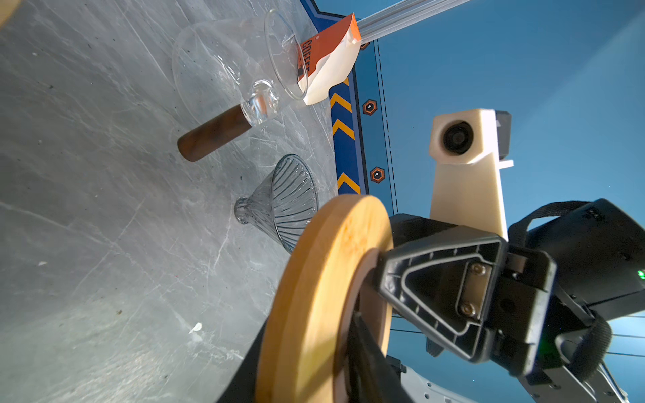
- the spot at pixel (567, 142) depth estimate: 506 millimetres.
- camera-to-spot at pixel (448, 331) distance: 124 millimetres.
- the spot at pixel (59, 344) depth (from camera): 139 millimetres.
- nearer of the spot at pixel (526, 142) and the spot at pixel (368, 21): The spot at pixel (526, 142).
- range to the spot at pixel (118, 288): 168 millimetres.
- distance between the spot at pixel (567, 142) and the spot at pixel (476, 275): 625 millimetres.
